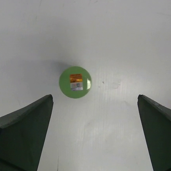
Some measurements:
Question: Find the left/right offset of the bottle @ <75, 82> relative to the tips of the gripper. Tell me briefly.
Answer: 1.2in to the left to line up with the bottle @ <75, 82>.

Question: gripper pushed 5.9in where it points... still short of the bottle @ <75, 82>? Yes or no?
Answer: No.

